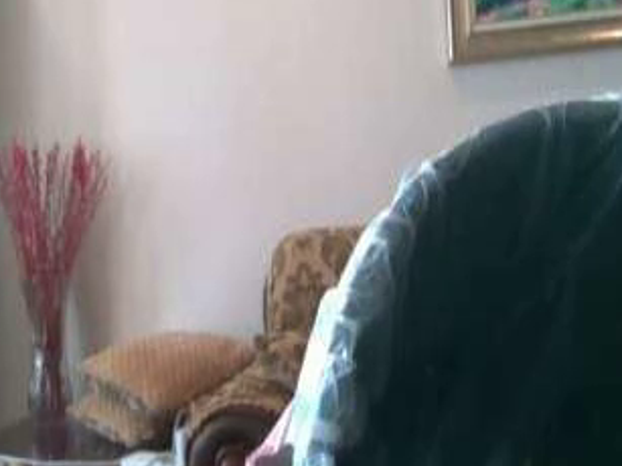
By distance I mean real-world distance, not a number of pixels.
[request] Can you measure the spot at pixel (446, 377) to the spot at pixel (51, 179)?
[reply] My estimate is 2375mm.
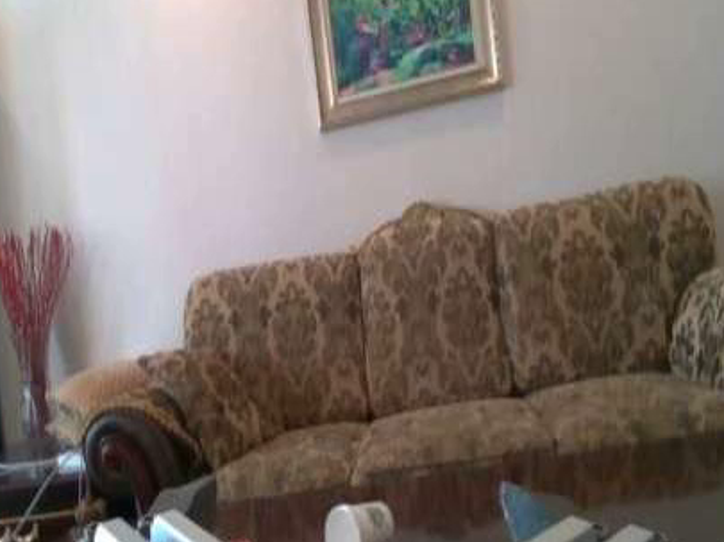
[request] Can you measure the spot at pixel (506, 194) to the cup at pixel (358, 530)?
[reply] My estimate is 1875mm.
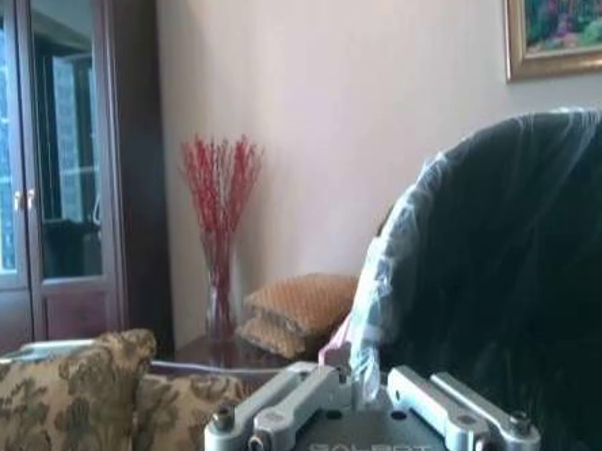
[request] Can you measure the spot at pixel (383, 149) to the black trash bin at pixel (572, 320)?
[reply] My estimate is 2030mm.
